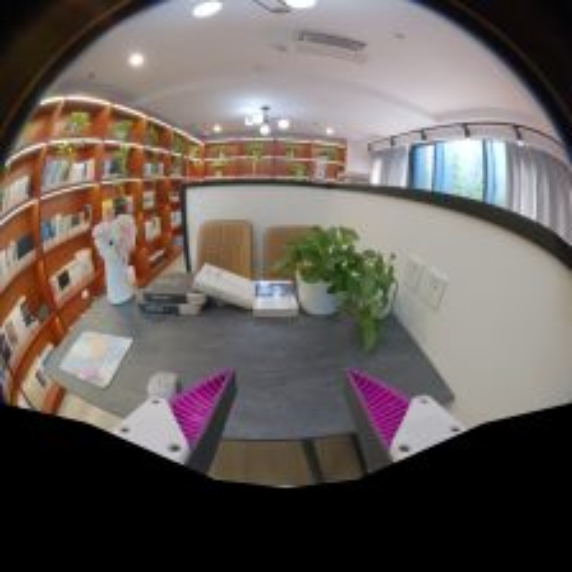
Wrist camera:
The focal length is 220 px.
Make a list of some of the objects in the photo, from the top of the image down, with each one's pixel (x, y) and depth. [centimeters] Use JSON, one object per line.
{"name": "green potted plant", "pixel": [256, 151], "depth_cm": 418.8}
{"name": "green potted plant", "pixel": [292, 151], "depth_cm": 425.2}
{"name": "gray curtain", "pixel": [389, 167], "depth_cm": 355.6}
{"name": "green potted plant", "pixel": [300, 172], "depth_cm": 443.3}
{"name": "brown wooden chair", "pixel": [274, 238], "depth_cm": 131.7}
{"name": "brown wooden chair", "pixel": [225, 243], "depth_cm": 153.4}
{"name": "white wall socket", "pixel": [414, 269], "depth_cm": 61.8}
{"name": "green potted plant", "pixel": [330, 271], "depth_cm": 61.5}
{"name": "book", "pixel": [215, 282], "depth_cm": 71.4}
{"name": "white wall socket", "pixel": [432, 287], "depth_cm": 52.7}
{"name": "book", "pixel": [167, 289], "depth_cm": 68.6}
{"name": "book", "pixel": [271, 297], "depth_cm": 75.8}
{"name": "white vase", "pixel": [315, 297], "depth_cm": 69.3}

